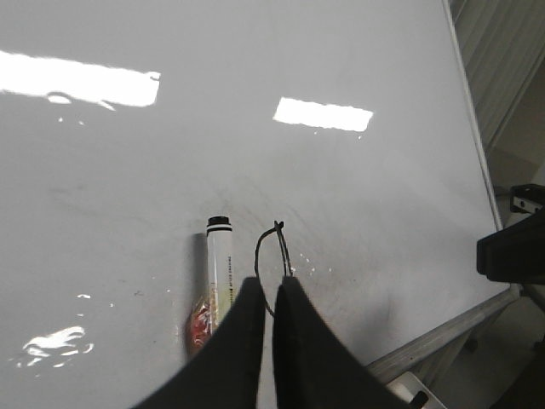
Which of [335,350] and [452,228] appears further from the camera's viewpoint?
[452,228]

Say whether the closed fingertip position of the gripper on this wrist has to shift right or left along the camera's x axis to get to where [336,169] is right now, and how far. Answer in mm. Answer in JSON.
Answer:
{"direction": "right", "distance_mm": 60}

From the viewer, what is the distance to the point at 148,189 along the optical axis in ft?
0.824

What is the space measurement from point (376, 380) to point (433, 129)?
1.771 feet

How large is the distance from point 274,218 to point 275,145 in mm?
61

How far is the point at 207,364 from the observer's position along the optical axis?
2.84 inches

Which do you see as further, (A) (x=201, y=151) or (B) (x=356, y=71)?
(B) (x=356, y=71)

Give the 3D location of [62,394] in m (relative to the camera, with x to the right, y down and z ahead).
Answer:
(-0.099, 0.097, 0.199)

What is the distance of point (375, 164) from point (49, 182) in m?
0.318

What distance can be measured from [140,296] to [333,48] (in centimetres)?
30.9

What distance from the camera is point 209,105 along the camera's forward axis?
11.73 inches

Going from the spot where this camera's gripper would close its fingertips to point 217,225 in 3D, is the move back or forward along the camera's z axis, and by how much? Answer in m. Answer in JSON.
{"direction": "forward", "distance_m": 0.137}

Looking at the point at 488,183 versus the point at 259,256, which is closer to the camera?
the point at 259,256

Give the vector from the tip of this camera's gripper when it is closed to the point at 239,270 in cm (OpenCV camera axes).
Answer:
(-2.2, 2.3, 16.9)

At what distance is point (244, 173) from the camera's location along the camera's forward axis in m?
0.308

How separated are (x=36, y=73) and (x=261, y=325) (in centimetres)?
20.1

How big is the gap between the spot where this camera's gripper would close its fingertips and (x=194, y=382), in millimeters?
51

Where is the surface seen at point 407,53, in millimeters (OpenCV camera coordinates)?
(173, -172, 543)

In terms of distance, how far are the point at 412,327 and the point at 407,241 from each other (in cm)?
8.8

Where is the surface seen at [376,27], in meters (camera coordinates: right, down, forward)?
(0.122, -0.188, 0.498)

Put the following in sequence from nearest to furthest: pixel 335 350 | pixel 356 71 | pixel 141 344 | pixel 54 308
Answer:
1. pixel 335 350
2. pixel 54 308
3. pixel 141 344
4. pixel 356 71

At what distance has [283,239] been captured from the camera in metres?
0.321

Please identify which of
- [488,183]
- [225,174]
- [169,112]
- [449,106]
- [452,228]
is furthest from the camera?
[488,183]

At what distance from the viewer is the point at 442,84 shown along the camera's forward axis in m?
0.607

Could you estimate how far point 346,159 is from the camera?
405 mm

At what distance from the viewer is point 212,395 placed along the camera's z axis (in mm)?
63

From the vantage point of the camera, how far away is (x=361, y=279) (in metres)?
0.380
